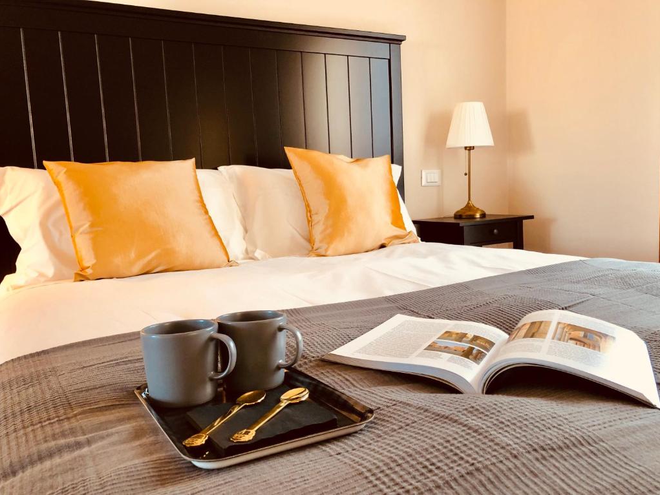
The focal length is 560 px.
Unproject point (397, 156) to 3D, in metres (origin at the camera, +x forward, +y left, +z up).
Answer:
(2.90, -0.35, 0.48)

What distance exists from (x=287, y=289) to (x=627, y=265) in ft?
3.25

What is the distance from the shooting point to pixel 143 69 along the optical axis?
7.26 feet

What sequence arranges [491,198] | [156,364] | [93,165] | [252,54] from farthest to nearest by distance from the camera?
[491,198], [252,54], [93,165], [156,364]

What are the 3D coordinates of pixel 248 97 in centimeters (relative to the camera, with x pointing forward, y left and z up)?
(245, 36, 66)

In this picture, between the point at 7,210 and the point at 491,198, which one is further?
the point at 491,198

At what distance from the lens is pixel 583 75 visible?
9.88ft

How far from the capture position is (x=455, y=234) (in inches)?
110

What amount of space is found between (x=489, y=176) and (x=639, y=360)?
282 centimetres

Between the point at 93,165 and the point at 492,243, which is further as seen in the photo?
the point at 492,243

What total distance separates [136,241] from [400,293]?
803 millimetres

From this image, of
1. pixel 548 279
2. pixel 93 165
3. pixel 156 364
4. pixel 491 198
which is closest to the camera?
pixel 156 364

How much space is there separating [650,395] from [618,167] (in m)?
2.58

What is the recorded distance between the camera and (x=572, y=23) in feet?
9.96

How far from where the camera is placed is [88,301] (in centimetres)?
128

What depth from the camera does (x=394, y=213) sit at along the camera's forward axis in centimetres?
223

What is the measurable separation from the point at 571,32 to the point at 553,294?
238cm

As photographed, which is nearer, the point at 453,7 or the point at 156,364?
the point at 156,364

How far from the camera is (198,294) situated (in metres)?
1.30

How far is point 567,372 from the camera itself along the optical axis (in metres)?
0.69

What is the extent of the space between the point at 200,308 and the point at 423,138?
7.30 ft

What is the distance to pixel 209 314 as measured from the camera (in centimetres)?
115

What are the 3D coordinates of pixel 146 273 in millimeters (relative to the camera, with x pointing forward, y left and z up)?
(1677, 554, -79)
